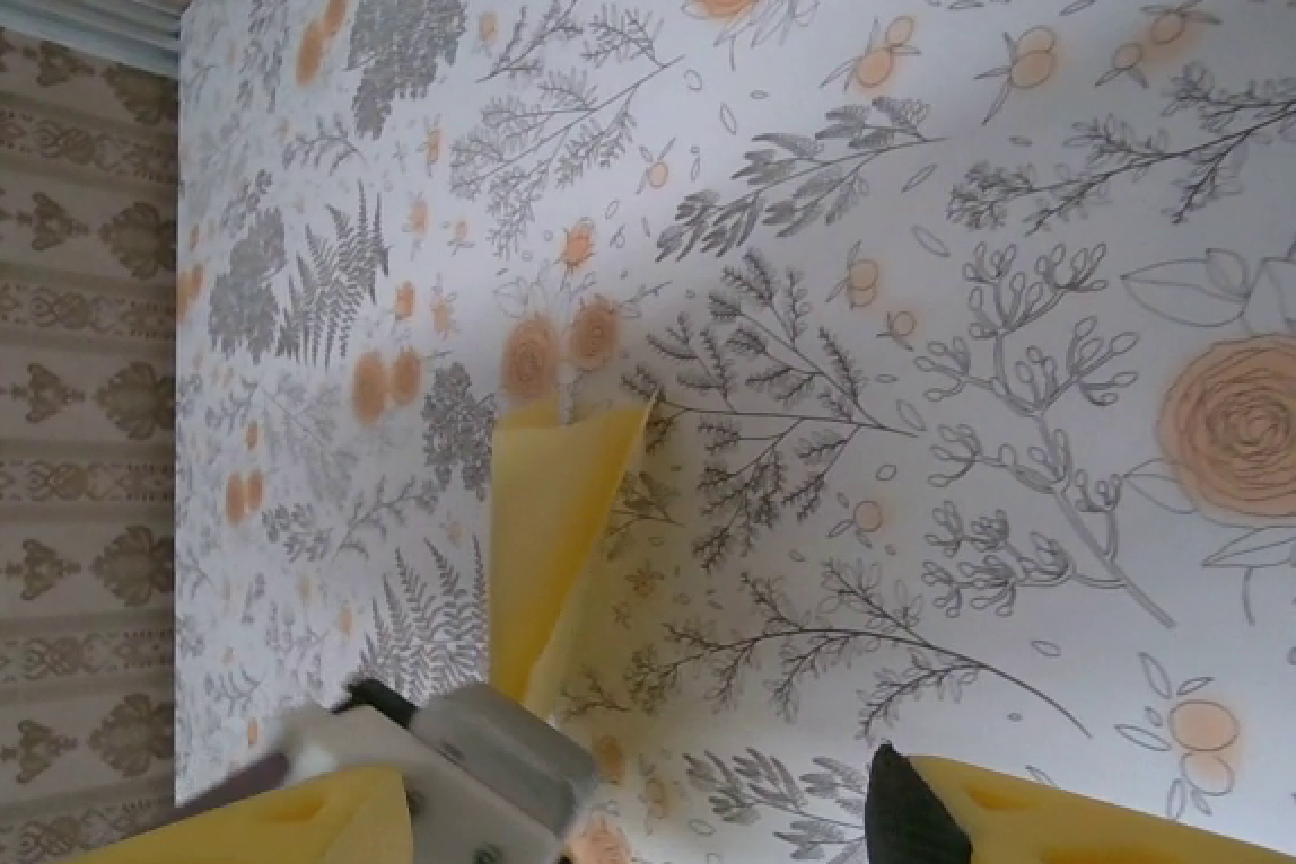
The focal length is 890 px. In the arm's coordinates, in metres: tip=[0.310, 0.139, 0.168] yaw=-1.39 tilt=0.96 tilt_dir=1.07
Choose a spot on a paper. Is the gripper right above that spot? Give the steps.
Paper: pixel (549, 519)
Where the gripper would land: (1150, 664)
Error right in the image ≈ -0.185 m
Error up in the image ≈ 0.041 m
Image right, in the arm's axes = (cos(yaw), sin(yaw)) = (cos(-1.39), sin(-1.39)) = (0.180, -0.984)
Image up, in the arm's axes = (-sin(yaw), cos(yaw)) = (0.984, 0.180)
Move = error right × image right + error up × image up = -0.185 × (0.180, -0.984) + 0.041 × (0.984, 0.180) = (0.007, 0.189) m
New position = tip + move = (0.310, 0.139) + (0.007, 0.189) = (0.317, 0.328) m
Length of the move = √(0.007² + 0.189²) = 0.189 m
Lined up (within 0.02 m)? 0.189 ≥ 0.02, so no
